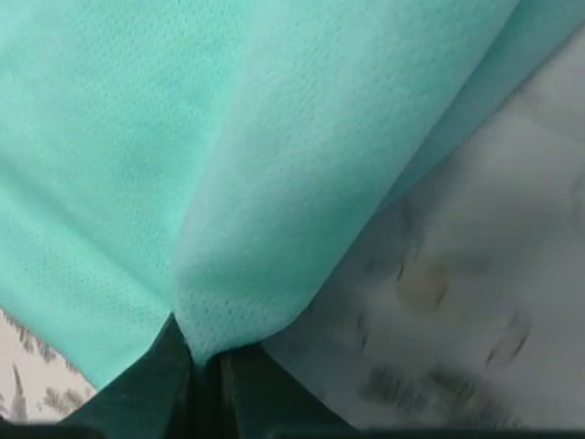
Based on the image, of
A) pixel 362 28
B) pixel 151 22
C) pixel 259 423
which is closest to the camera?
pixel 259 423

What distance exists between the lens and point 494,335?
121 millimetres

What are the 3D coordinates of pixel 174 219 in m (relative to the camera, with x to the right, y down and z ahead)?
(-0.027, 0.000, 0.147)

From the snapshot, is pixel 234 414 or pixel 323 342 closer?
pixel 234 414

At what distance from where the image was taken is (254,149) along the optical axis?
0.376 feet

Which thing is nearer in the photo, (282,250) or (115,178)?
(282,250)

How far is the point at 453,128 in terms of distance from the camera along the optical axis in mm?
111

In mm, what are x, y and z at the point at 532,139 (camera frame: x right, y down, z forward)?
(37, -12, 106)

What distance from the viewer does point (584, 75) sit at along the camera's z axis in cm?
9.9

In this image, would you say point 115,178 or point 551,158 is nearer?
point 551,158

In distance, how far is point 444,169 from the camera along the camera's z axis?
4.56 inches

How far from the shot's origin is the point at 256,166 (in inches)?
4.49

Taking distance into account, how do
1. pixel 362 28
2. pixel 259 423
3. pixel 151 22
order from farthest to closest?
pixel 151 22
pixel 362 28
pixel 259 423

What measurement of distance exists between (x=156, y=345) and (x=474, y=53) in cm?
6.9

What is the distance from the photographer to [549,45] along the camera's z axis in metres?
0.10

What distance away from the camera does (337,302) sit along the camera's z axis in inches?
5.45

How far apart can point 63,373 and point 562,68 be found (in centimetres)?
18.2

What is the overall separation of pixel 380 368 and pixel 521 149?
0.180 ft

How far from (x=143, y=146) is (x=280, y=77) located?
0.149ft

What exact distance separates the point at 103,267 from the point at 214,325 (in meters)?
0.06

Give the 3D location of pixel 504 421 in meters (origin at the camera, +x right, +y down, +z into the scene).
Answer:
(0.039, 0.038, 0.125)

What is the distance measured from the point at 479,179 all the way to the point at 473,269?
17mm

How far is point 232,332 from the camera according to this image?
0.12 metres
